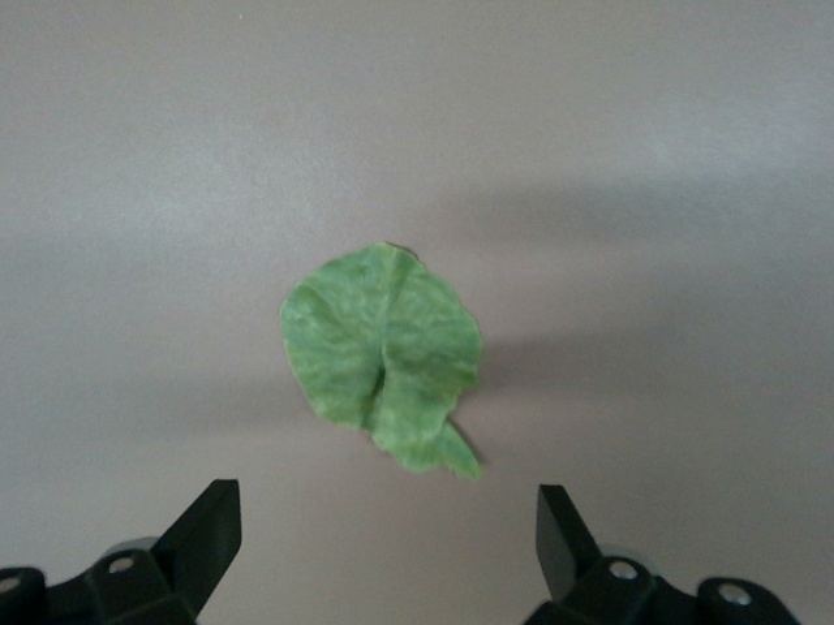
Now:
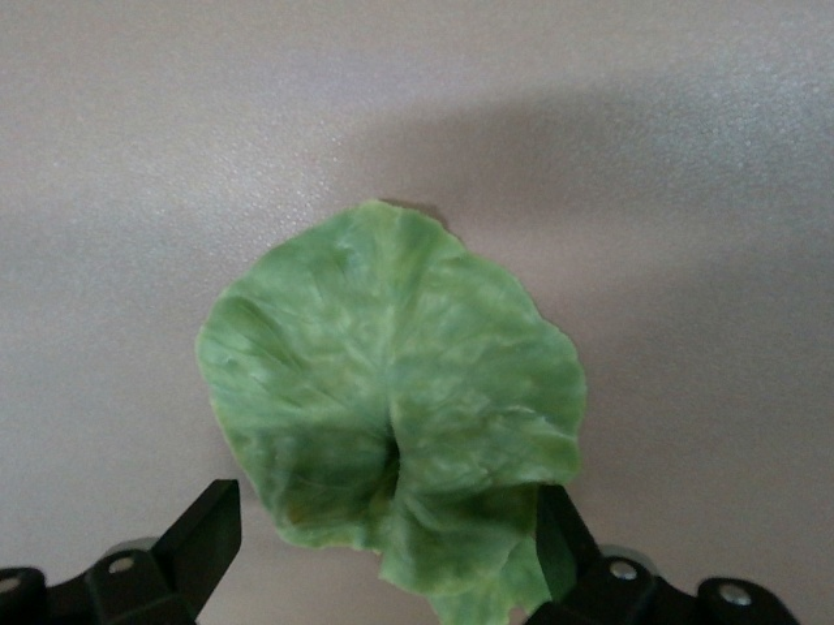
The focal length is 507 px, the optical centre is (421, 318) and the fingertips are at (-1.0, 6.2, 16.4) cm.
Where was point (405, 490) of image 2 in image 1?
[386, 389]
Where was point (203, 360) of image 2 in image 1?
[283, 317]
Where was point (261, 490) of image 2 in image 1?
[307, 390]
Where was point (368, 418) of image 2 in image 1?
[370, 352]
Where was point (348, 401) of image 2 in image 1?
[360, 342]
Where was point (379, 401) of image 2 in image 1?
[376, 343]
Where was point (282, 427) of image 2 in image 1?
[323, 355]
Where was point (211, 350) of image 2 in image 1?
[288, 312]
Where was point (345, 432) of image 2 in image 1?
[357, 359]
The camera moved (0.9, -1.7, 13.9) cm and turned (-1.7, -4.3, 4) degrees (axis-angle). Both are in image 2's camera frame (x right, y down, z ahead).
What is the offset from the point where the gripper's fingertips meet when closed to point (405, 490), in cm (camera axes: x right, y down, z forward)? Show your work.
Same point in image 1: (386, 389)
Lens distortion: small
With the camera's turn undone = (386, 389) rotated by (1.7, 4.3, -4) degrees = (429, 375)
Shift in y = 375 − 490 = -115 px
Pixels from centre = 375 − 318 = 57 px
Depth = (focal length × move down − pixels from centre × move ahead) / shift = (507 × (-1.7) − 57 × 13.9) / (-115) = (-861.9 − 792.3) / (-115) = -1654.2 / (-115) = 14.4 cm
Right of the camera = (x − centre x) × depth / focal length = (405 − 421) × 14.4 / 507 = -0.5 cm
Down from the camera = (y − centre y) × depth / focal length = (490 − 318) × 14.4 / 507 = 4.9 cm
From the fingertips = (right, down, depth) − fingertips = (-0.5, 4.9, 14.4) − (-1.0, 6.2, 16.4) = (0.5, -1.3, -2.0) cm
Would the fingertips close on that exact spot? maybe
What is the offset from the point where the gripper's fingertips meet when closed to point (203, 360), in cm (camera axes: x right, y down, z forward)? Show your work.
Same point in image 1: (283, 317)
Lens distortion: small
With the camera's turn undone = (283, 317) rotated by (1.7, 4.3, -4) degrees = (323, 310)
Shift in x = 323 − 203 = 120 px
Pixels from centre = 323 − 421 = -98 px
Depth = (focal length × move right − pixels from centre × move ahead) / shift = (507 × 0.9 − (-98) × 13.9) / 120 = (456.3 − (-1362.2)) / 120 = 1818.5 / 120 = 15.2 cm
Right of the camera = (x − centre x) × depth / focal length = (203 − 421) × 15.2 / 507 = -6.5 cm
Down from the camera = (y − centre y) × depth / focal length = (360 − 318) × 15.2 / 507 = 1.3 cm
From the fingertips = (right, down, depth) − fingertips = (-6.5, 1.3, 15.2) − (-1.0, 6.2, 16.4) = (-5.5, -4.9, -1.2) cm
Would the fingertips close on that exact spot? no
